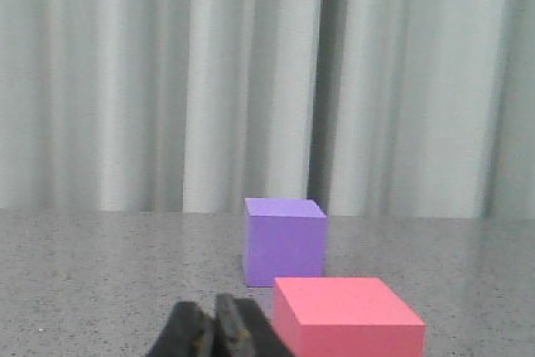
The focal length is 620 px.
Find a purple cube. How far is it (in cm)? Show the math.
Pixel: (284, 228)
Endpoints: (245, 242), (324, 242)
Span in pixels = 324 − 245 = 79 px
True span ≈ 6.3 cm
Depth = focal length × true span ÷ span in pixels = 620 × 6.3 ÷ 79 = 49.4 cm
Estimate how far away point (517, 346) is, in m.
0.409
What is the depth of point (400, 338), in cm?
29.2
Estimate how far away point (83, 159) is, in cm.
72.4
